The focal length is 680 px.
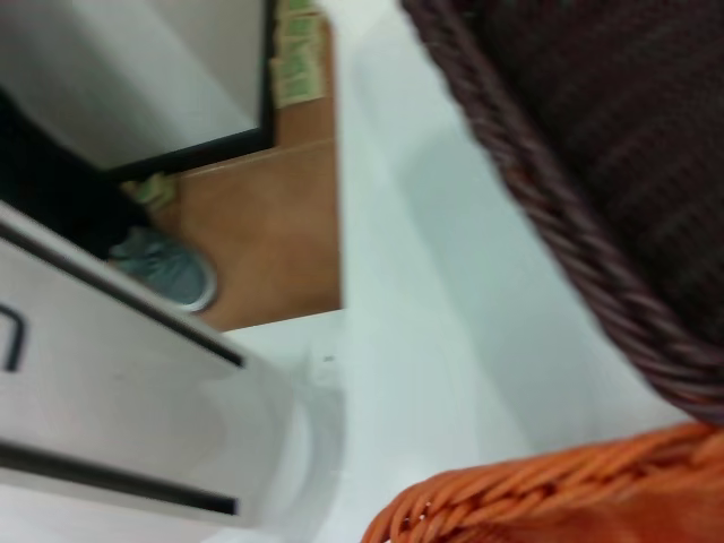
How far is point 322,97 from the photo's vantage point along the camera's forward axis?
1.253 meters

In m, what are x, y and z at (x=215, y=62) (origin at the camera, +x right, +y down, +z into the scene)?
(-0.258, -0.352, 1.152)

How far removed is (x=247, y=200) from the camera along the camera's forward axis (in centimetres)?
122.4

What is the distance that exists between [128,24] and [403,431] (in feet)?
3.096

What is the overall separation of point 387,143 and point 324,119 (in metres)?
0.907

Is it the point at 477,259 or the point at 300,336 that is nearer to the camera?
the point at 477,259

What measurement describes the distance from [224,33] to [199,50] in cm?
8.8

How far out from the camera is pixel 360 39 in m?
0.403

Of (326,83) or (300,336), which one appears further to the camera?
(326,83)

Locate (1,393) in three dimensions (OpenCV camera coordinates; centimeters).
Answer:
(-20.4, 6.7, 38.4)

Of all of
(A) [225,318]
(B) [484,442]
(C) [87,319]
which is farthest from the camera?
(A) [225,318]

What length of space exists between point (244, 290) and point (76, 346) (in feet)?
2.295

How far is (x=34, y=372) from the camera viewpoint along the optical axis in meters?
0.405

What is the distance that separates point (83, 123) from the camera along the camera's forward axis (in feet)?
3.943

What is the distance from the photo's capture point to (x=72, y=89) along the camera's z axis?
3.715ft

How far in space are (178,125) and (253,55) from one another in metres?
0.188

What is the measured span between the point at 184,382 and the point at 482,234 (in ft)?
1.014

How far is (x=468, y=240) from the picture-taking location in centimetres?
31.9

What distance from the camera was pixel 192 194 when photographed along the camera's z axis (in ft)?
4.218

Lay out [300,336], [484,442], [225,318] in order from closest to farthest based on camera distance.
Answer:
[484,442]
[300,336]
[225,318]

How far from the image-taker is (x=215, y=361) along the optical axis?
575 millimetres

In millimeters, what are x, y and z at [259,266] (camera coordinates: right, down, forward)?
(-185, -11, 1148)
